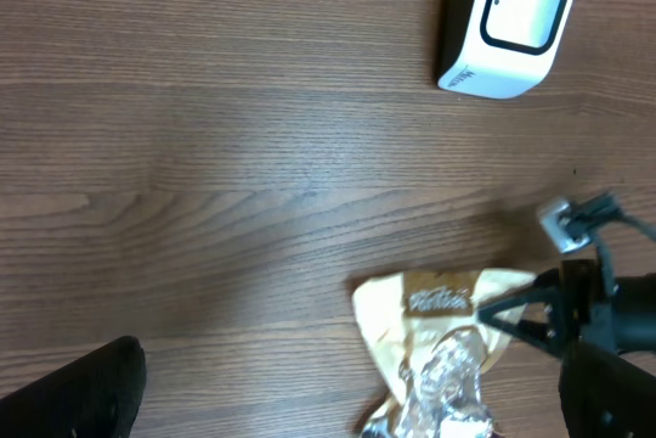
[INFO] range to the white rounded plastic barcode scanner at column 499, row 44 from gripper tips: 13 inches.
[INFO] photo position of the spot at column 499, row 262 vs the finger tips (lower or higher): Higher.
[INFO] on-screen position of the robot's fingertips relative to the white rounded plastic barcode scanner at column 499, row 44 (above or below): Below.
